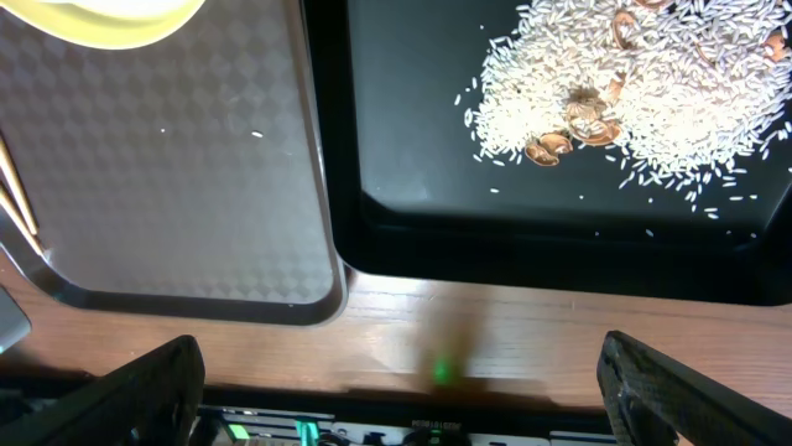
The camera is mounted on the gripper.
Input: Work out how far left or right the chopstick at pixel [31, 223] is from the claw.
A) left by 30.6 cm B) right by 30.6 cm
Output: A
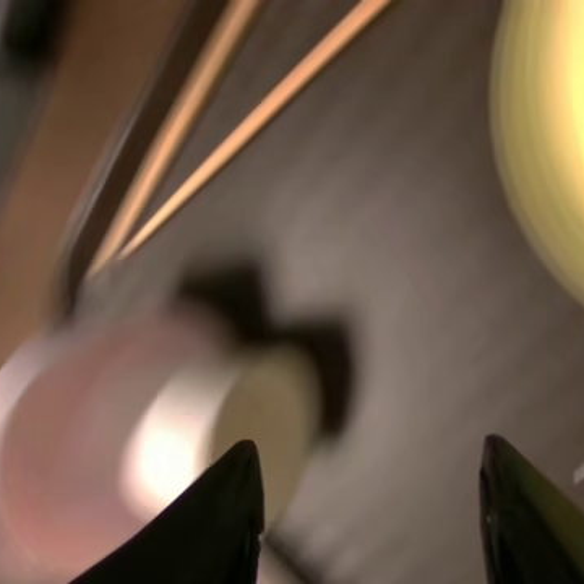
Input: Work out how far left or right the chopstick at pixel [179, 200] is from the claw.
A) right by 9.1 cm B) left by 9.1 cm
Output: B
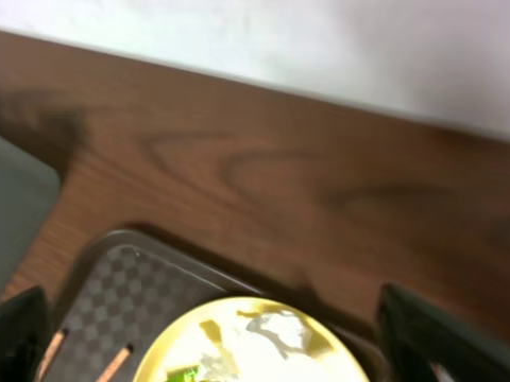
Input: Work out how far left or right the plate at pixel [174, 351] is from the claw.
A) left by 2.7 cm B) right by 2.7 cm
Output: A
